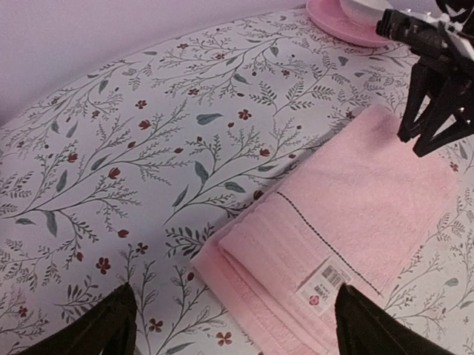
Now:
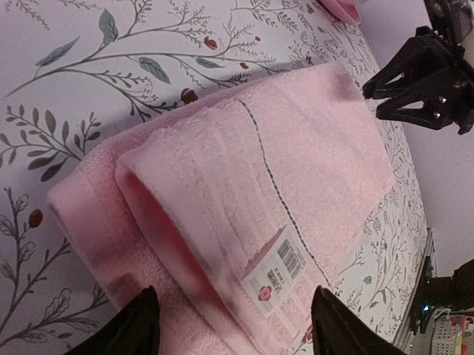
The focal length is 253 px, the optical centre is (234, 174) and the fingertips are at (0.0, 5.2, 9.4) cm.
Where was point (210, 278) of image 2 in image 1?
[272, 292]
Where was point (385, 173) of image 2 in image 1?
[444, 181]
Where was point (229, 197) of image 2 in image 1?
[280, 248]
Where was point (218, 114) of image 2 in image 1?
[264, 206]
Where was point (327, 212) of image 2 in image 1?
[372, 239]
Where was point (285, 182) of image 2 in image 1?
[325, 229]
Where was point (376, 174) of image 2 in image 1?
[434, 187]
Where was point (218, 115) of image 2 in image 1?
[263, 207]
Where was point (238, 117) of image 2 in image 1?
[277, 203]
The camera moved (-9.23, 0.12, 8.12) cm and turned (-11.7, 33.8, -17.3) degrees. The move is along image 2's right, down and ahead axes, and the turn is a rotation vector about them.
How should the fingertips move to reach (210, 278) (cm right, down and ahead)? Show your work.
In image 1: (272, 292)
Lens distortion: large, but it mostly cancels out here
Without the rotation = (272, 292) rotated by (11.7, -33.8, 17.3) degrees = (86, 226)
Disparity in x = 86 - 210 = -124 px
Pixels from centre = 86 - 234 = -148 px
Depth = (focal length * move right - pixels from centre * move ahead) / disparity = (253 * (-9.23) - (-148) * 8.12) / (-124) = (-2335.19 - (-1201.76)) / (-124) = -1133.43 / (-124) = 9.1 cm
Right of the camera: about -0.9 cm
Down from the camera: about 4.1 cm
From the fingertips = (right, down, depth) - fingertips = (-0.9, 4.1, 9.1) - (0.0, 5.2, 9.4) = (-0.9, -1.1, -0.3) cm
If I closed now, would that point be between the fingertips? maybe
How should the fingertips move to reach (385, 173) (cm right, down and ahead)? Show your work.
In image 1: (444, 181)
Lens distortion: too large to triangulate
Depth by eye: about 25.2 cm
Right of the camera: about 17.1 cm
Down from the camera: about -0.1 cm
From the fingertips = (right, down, depth) - fingertips = (17.1, -0.1, 25.2) - (0.0, 5.2, 9.4) = (17.1, -5.3, 15.8) cm
If I closed now, would that point be between the fingertips? no
